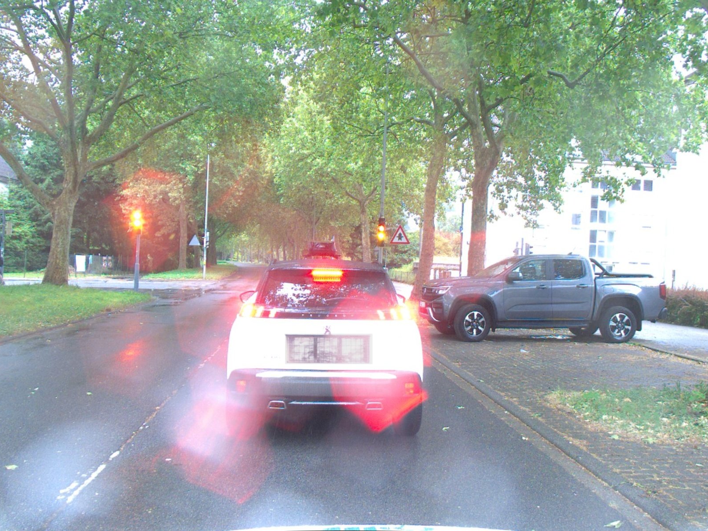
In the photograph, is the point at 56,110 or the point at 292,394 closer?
the point at 292,394

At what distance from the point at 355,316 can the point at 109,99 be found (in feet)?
89.1

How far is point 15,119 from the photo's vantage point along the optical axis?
3300cm

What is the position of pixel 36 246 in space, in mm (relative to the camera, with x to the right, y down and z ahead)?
(-24777, -1403, 55338)

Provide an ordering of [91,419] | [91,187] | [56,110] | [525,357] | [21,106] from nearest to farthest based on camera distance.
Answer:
[91,419] → [525,357] → [56,110] → [21,106] → [91,187]

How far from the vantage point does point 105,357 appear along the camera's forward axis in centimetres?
1105

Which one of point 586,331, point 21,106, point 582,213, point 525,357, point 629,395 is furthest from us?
point 582,213

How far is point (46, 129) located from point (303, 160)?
25079mm

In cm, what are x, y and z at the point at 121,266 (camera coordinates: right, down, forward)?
(-1954, 10, 5973)

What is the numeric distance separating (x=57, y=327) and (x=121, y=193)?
143 ft

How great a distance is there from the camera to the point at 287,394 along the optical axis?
231 inches

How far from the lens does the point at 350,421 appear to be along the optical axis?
593 centimetres

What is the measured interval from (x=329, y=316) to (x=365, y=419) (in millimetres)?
859

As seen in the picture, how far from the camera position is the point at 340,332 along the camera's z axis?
19.5 feet

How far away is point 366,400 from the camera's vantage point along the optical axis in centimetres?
597

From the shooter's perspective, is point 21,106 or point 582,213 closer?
point 21,106

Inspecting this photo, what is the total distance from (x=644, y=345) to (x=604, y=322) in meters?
1.18

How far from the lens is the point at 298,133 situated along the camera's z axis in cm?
4652

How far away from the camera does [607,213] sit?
183 feet

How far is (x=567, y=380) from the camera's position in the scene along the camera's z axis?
9851 millimetres

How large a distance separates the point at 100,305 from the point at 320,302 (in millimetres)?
15744

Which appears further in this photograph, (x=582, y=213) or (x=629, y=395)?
(x=582, y=213)

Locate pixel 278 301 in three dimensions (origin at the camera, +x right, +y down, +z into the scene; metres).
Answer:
(-0.64, 0.29, 6.05)
